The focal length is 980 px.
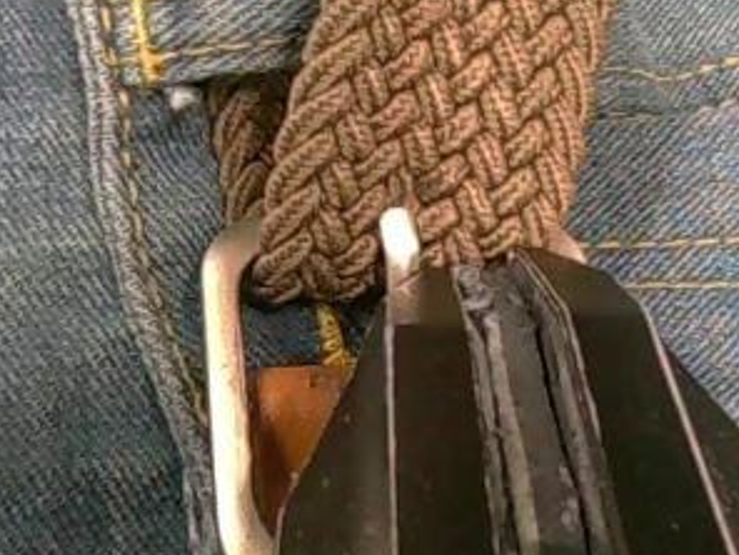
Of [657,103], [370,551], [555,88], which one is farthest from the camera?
[657,103]

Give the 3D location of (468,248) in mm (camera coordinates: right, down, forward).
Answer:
(10, -3, 98)

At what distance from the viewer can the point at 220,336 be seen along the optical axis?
96mm

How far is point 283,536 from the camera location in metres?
0.063

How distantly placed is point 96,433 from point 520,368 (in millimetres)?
50

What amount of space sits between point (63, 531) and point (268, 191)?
39 millimetres

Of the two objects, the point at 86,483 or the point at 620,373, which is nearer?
the point at 620,373

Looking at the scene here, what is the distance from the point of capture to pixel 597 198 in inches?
4.97

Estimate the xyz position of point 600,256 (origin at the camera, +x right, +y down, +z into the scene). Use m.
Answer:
(0.028, -0.003, 0.122)

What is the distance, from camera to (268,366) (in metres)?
0.101

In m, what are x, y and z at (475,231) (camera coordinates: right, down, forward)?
(0.011, -0.005, 0.098)

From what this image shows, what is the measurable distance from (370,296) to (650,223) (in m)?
0.043

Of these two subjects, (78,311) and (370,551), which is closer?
(370,551)

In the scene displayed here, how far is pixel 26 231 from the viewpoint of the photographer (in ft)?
0.374

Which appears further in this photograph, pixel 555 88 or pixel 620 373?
pixel 555 88

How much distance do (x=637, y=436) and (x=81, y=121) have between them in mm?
80

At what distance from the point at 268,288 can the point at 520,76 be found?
33 millimetres

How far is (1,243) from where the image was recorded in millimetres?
113

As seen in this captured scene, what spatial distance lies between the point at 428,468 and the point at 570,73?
0.051 metres

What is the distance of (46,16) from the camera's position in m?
0.125

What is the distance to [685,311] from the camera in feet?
0.394

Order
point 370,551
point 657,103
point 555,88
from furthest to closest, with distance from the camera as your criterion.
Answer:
point 657,103, point 555,88, point 370,551

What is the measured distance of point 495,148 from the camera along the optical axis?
0.098 metres
